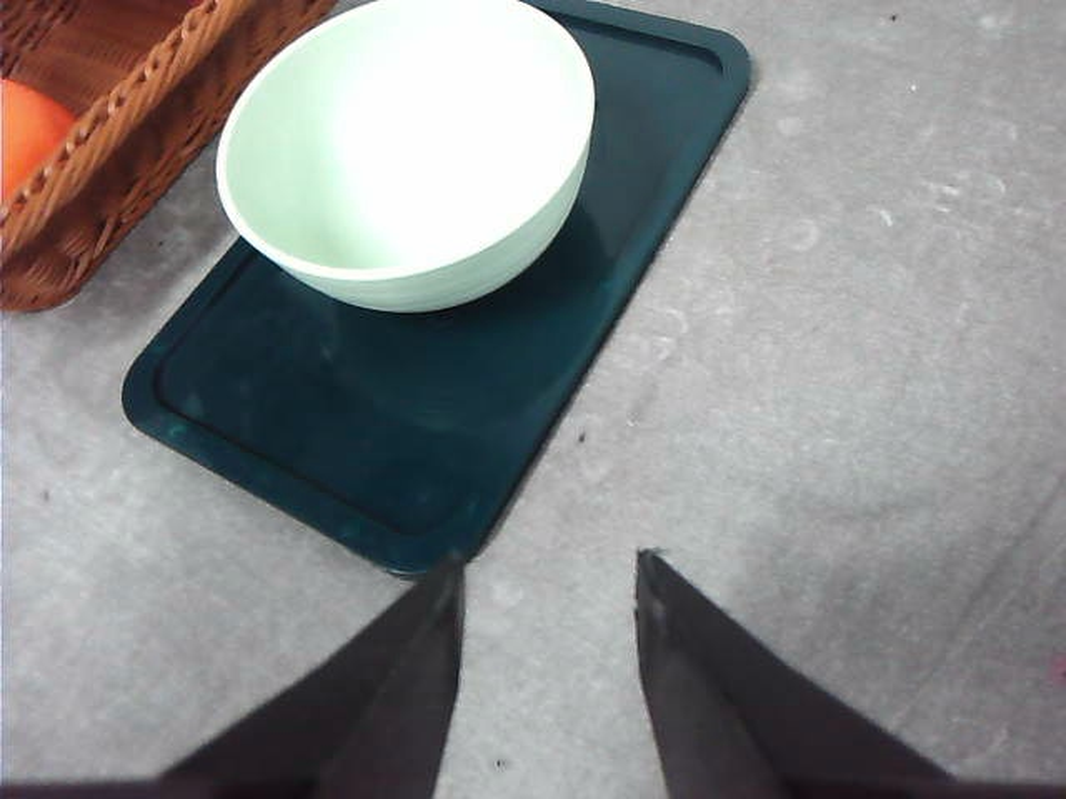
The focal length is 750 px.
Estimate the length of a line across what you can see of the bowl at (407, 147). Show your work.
Actual size ≈ 13.0 cm
Edge pixels: (217, 156), (587, 156)
Size in the image = 587 - 217 = 370 px
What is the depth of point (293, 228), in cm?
28.1
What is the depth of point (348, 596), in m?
0.252
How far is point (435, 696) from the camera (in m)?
0.100
